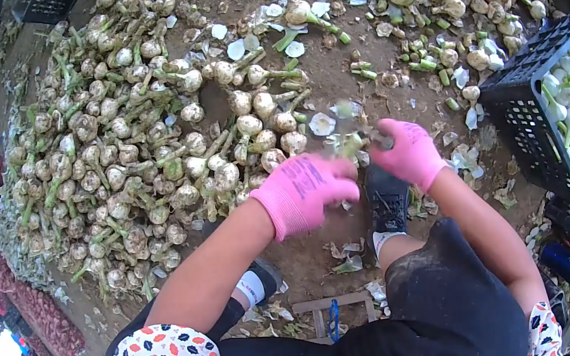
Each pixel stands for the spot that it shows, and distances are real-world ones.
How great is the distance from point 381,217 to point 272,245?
286 mm

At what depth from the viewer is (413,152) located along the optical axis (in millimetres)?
318

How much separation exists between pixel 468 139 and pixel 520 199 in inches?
9.29

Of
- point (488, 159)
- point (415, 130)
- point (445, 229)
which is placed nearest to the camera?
point (445, 229)

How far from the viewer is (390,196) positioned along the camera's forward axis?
1.600ft

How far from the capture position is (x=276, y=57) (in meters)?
0.51

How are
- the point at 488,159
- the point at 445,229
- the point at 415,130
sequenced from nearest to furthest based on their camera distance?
the point at 445,229 < the point at 415,130 < the point at 488,159

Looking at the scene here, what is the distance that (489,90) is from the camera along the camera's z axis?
377mm

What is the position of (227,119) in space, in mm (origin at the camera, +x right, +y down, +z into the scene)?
(-132, -134, 564)

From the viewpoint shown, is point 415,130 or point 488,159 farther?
point 488,159

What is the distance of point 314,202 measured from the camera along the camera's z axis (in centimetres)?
28.1

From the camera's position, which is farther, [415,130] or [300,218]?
[415,130]

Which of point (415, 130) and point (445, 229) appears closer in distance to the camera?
point (445, 229)

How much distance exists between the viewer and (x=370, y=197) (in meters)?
0.50

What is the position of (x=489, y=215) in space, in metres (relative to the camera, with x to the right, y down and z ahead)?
(0.269, 0.042, 0.259)

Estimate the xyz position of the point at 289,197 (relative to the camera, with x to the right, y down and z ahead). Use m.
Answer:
(0.005, 0.021, 0.279)

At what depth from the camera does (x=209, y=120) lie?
1.897 ft

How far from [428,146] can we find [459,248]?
16.4 cm

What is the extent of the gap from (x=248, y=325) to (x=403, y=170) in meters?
0.71

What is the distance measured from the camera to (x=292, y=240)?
623 mm

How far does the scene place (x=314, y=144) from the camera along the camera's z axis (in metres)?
0.55

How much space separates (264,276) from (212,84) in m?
0.47

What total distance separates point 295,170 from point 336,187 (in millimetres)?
50
